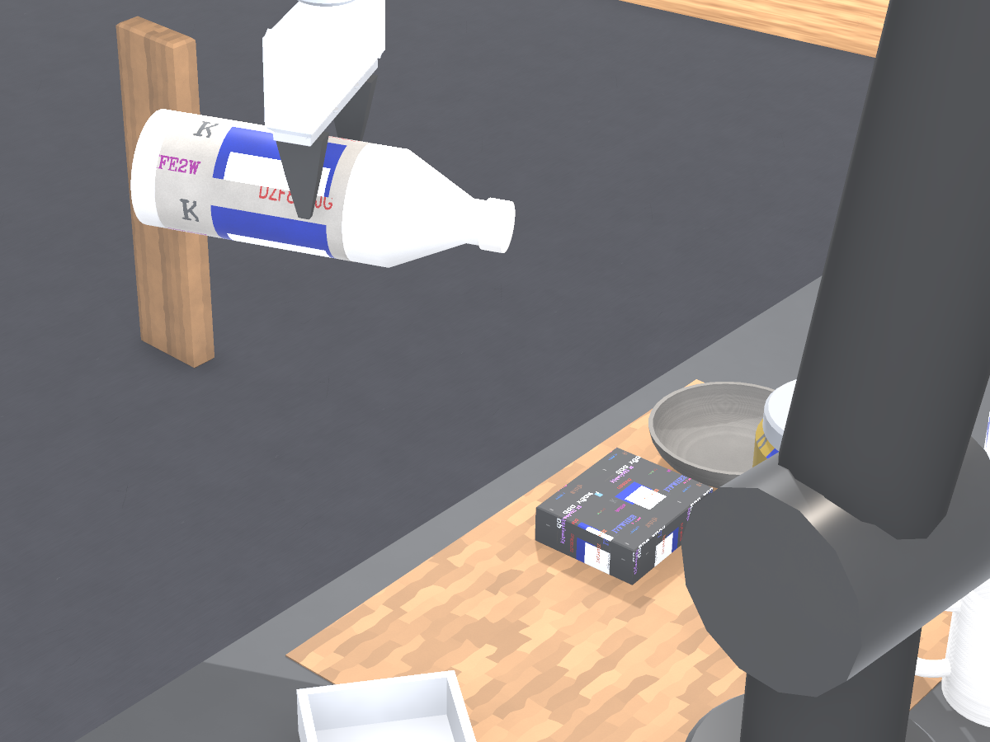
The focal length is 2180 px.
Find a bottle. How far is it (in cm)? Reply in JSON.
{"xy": [350, 206], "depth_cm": 122.9}
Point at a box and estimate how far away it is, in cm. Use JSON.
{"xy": [619, 515], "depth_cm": 134.3}
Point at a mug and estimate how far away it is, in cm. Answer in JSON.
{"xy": [966, 657], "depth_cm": 120.9}
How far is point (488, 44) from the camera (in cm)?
401.9
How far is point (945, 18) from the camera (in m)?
0.855
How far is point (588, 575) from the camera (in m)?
1.334
